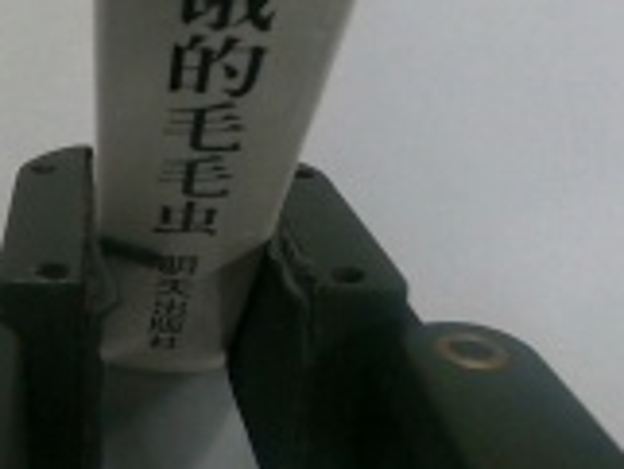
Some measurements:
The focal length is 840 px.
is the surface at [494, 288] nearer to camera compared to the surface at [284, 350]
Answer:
No
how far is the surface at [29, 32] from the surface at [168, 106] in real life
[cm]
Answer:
I get 7.0 cm.
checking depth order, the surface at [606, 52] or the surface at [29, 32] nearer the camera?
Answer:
Should be the surface at [29, 32].
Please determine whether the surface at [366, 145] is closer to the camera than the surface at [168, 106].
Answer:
No
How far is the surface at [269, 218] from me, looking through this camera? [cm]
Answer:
The depth is 8.1 cm.
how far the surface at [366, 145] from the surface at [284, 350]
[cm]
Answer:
I get 5.8 cm.
